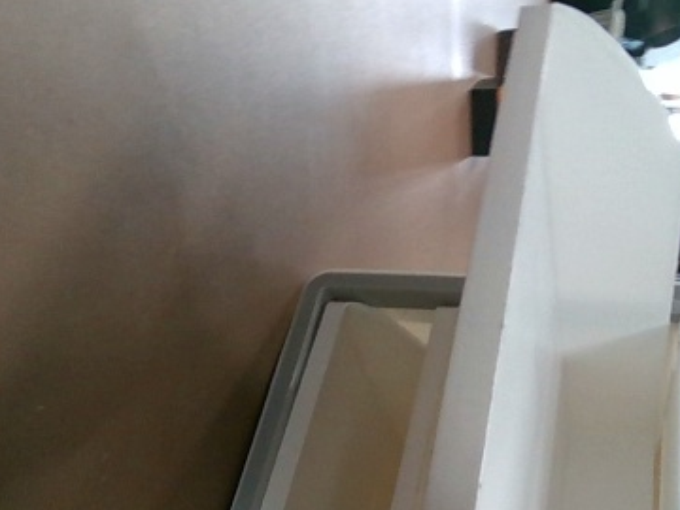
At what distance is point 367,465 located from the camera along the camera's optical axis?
1.369 ft

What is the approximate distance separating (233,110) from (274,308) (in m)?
0.109

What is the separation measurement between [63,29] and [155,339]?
0.120 m

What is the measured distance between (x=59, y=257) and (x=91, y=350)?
37mm

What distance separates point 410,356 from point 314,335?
5.8 centimetres

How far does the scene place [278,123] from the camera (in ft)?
1.304

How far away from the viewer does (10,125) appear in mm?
233

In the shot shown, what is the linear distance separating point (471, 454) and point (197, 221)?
0.649 feet

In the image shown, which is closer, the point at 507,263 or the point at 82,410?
the point at 507,263

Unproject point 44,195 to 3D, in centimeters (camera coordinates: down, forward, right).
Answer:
(-1.8, 24.6, -9.4)

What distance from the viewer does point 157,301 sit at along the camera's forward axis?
0.305 m

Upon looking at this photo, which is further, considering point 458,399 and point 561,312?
point 561,312

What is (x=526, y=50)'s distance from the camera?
0.766 feet

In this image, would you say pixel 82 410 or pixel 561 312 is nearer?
pixel 82 410

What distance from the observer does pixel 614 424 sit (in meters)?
0.375

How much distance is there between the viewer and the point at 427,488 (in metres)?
0.162

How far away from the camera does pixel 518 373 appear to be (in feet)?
0.711

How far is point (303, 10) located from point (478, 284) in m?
0.275

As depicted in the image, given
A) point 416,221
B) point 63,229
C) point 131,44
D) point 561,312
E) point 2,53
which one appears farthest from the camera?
point 416,221

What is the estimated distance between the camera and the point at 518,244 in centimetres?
19.6

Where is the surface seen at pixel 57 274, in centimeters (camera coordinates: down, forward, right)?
(0.7, 25.2, -9.3)

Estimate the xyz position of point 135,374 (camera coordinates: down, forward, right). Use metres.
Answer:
(0.047, 0.292, -0.079)

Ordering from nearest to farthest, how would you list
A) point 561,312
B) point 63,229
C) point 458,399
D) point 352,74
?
point 458,399, point 63,229, point 561,312, point 352,74
